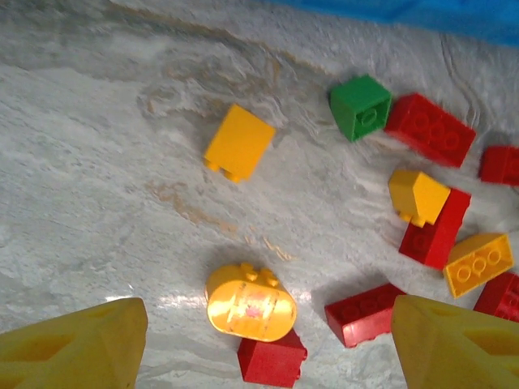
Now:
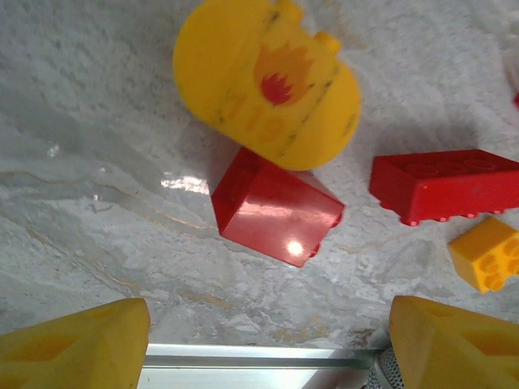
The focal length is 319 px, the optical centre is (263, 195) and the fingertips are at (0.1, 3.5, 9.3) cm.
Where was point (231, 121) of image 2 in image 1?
[235, 329]
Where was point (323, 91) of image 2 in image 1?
[274, 304]
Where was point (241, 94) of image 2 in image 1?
[237, 317]
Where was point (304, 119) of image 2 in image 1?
[269, 318]
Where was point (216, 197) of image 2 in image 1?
[239, 355]
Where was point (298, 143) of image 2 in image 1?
[269, 329]
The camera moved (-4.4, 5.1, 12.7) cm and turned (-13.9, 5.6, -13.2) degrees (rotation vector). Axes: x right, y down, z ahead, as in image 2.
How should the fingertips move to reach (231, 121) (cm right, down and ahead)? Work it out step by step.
Match in image 1: (235, 329)
Lens distortion: small
Corrected for the turn = (235, 329) rotated by (13.9, -5.6, 13.2) degrees = (186, 234)
Disparity in y = 234 - 121 = 113 px
Pixels from centre = 234 - 195 = 39 px
Depth = (focal length * move down - pixels from centre * move ahead) / disparity = (319 * 5.1 - 39 * 12.7) / 113 = (1626.9 - 495.3) / 113 = 1131.6 / 113 = 10.0 cm
Right of the camera = (x - centre x) * depth / focal length = (231 - 263) * 10.0 / 319 = -1.0 cm
Down from the camera = (y - centre y) * depth / focal length = (121 - 195) * 10.0 / 319 = -2.3 cm
Offset = (right, down, depth) - fingertips = (-1.0, -2.3, 10.0) - (0.1, 3.5, 9.3) = (-1.1, -5.8, 0.7) cm
Would closing now pinch that exact spot? no
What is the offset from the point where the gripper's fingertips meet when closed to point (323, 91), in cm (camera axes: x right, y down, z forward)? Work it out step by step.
Match in image 1: (274, 304)
Lens distortion: small
Corrected for the turn = (274, 304) rotated by (13.9, -5.6, 13.2) degrees = (228, 220)
Disparity in y = 220 - 91 = 129 px
Pixels from centre = 220 - 195 = 25 px
Depth = (focal length * move down - pixels from centre * move ahead) / disparity = (319 * 5.1 - 25 * 12.7) / 129 = (1626.9 - 317.5) / 129 = 1309.4 / 129 = 10.2 cm
Right of the camera = (x - centre x) * depth / focal length = (323 - 263) * 10.2 / 319 = 1.9 cm
Down from the camera = (y - centre y) * depth / focal length = (91 - 195) * 10.2 / 319 = -3.3 cm
Offset = (right, down, depth) - fingertips = (1.9, -3.3, 10.2) - (0.1, 3.5, 9.3) = (1.8, -6.8, 0.9) cm
Would closing now pinch that exact spot? no
